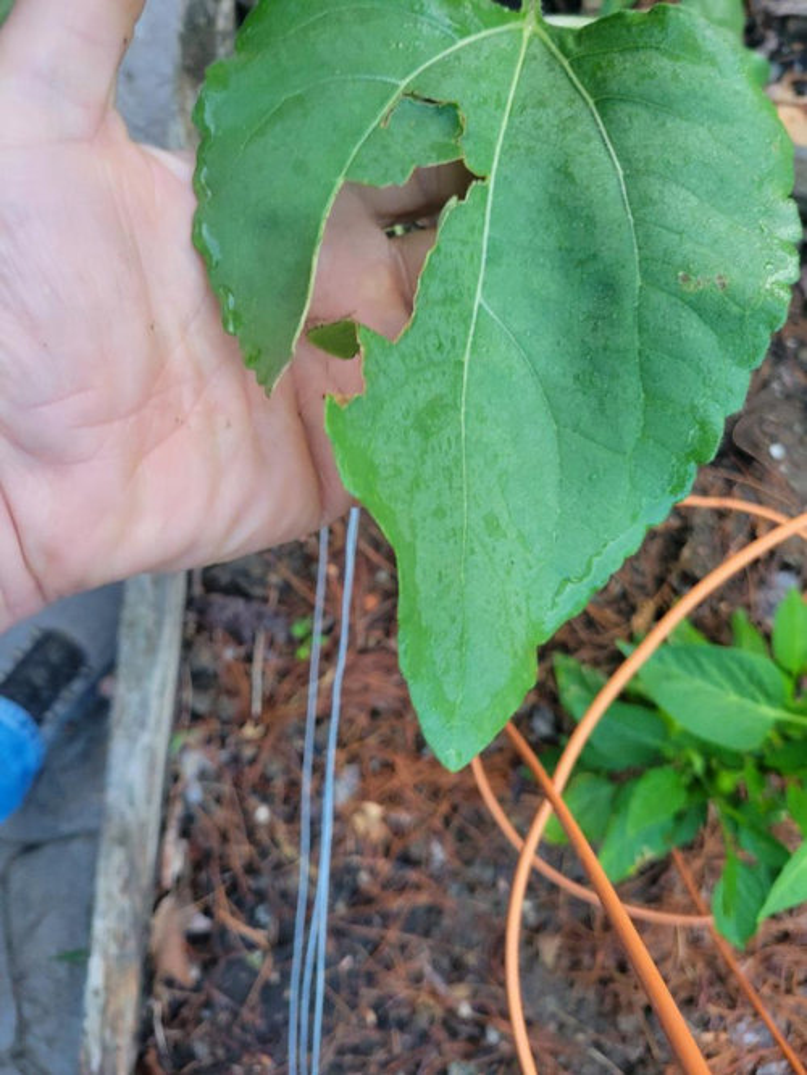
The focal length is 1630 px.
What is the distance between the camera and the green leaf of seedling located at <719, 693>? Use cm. 66.6 centimeters.
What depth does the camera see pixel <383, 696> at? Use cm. 79.9 centimeters.
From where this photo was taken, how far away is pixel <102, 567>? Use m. 0.617 meters.
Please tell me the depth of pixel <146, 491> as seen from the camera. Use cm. 61.0 centimeters.
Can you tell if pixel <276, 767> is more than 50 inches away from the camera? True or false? False.
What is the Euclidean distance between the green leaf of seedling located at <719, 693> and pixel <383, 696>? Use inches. 7.6 inches.
